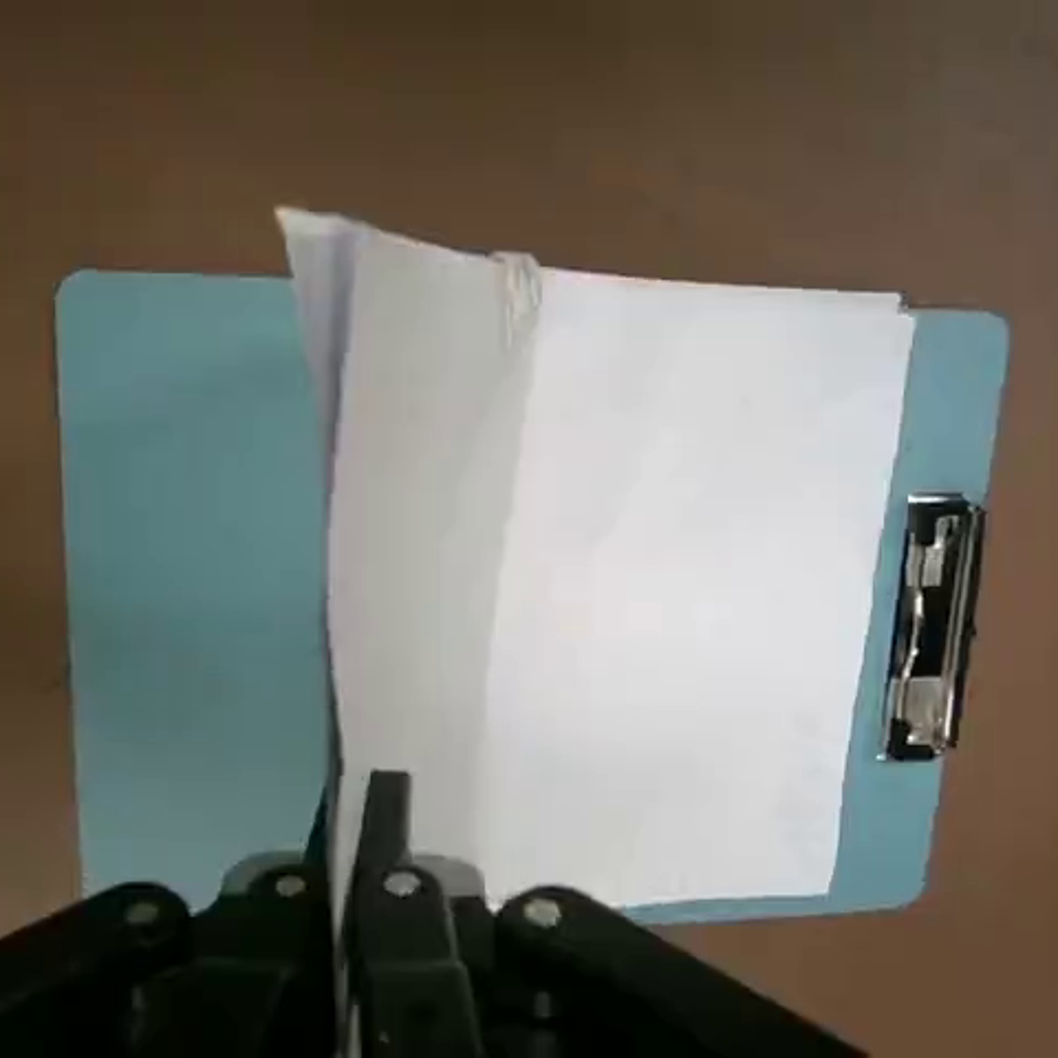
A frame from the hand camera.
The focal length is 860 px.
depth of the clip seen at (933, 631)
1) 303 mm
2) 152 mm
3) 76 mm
1) 303 mm

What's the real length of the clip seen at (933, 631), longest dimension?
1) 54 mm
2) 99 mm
2) 99 mm

